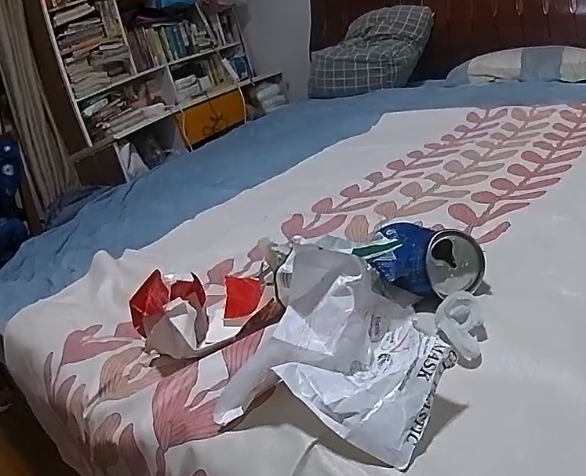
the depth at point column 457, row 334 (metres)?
Roughly 0.293 m.
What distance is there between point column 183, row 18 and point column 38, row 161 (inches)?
Straight line: 46.3 in.
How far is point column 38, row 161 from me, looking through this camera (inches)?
The camera is 92.2 in from point column 38, row 161.
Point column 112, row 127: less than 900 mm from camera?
No
